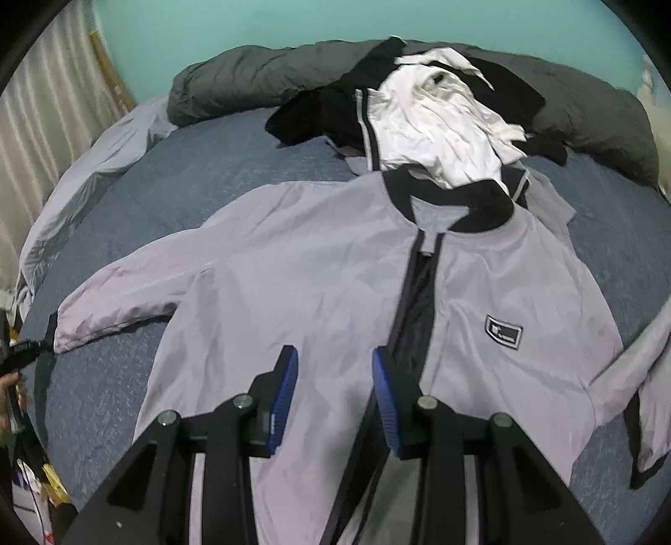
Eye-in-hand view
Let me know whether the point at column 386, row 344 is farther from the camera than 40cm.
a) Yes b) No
b
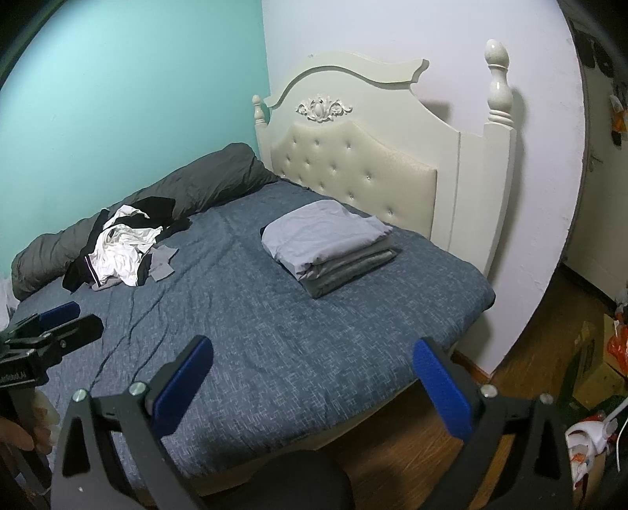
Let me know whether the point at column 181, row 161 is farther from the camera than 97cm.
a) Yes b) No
a
